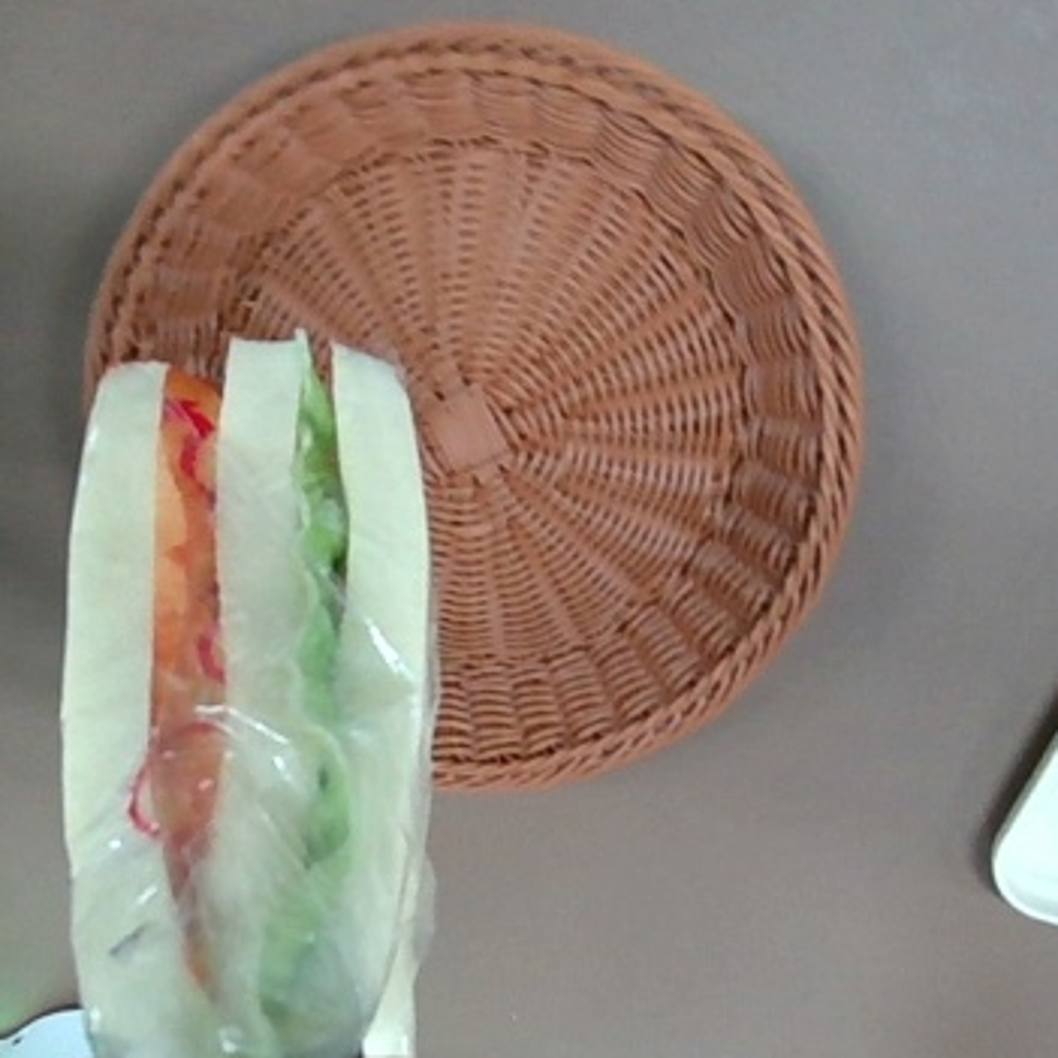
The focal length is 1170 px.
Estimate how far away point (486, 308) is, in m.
0.459
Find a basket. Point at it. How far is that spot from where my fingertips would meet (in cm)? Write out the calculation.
Where the fingertips would meet: at (307, 995), depth ≈ 16.3 cm
Basket: at (495, 206), depth ≈ 44.3 cm
Forward = object depth − fingertip depth = 44.3 − 16.3 = 28.0 cm
Right of the fingertips ≈ 5.1 cm
Down from the fingertips ≈ -21.0 cm
Total distance = √(forward² + right² + down²) = √(28.0² + 5.1² + (-21.0)²) = 35.4 cm
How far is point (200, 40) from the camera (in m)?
0.444
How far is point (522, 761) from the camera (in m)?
0.495
